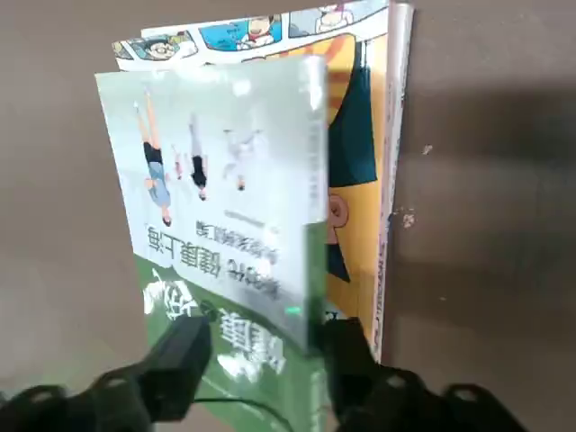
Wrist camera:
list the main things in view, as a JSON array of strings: ["green and white book", "orange comic-style book", "black gripper fingers", "brown surface"]
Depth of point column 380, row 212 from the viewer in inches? The camera is separated from point column 380, row 212 by 6.7 inches.
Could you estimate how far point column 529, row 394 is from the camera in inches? The distance from the camera to point column 529, row 394 comes out to 7.5 inches.
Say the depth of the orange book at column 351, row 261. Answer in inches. From where the picture was taken, the orange book at column 351, row 261 is about 7.3 inches away.
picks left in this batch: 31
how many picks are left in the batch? There are 31 picks left in the batch.
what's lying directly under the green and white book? an orange comic-style book
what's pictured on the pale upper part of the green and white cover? small figures of people
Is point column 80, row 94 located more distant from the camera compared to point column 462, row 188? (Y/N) Y
